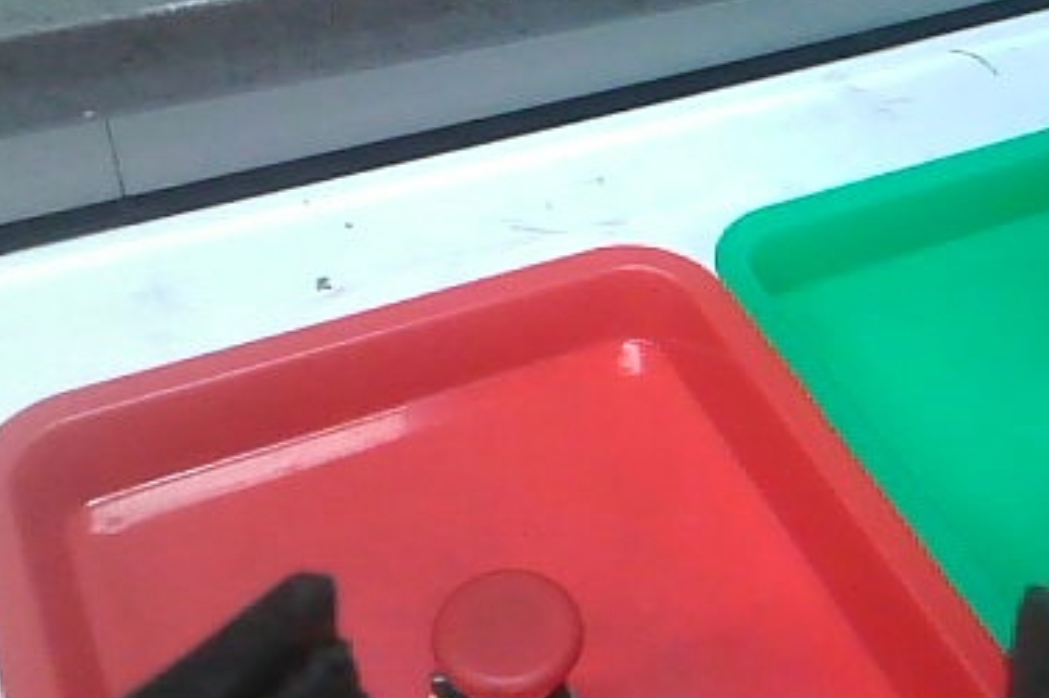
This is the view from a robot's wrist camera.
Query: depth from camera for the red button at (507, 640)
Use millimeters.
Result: 341 millimeters.
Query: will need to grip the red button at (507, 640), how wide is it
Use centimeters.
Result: 3.7 centimeters.
